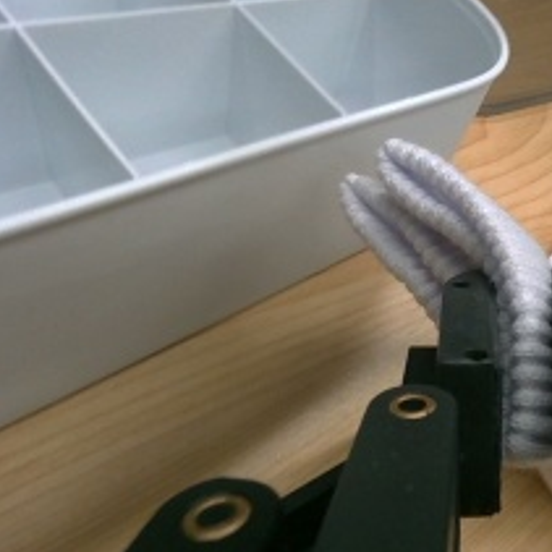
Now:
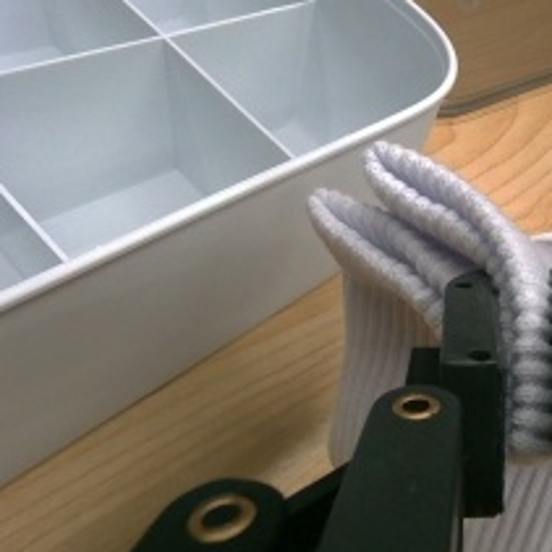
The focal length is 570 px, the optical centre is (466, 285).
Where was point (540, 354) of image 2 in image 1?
moved
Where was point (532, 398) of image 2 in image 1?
moved
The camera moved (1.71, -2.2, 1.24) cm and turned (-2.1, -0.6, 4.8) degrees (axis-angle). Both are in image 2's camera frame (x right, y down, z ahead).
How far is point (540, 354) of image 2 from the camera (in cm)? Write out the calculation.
Same point in image 1: it moved, so can't triangulate
Depth by eye ≈ 9.9 cm
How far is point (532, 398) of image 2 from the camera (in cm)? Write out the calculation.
Same point in image 1: it moved, so can't triangulate
Depth by eye ≈ 9.5 cm
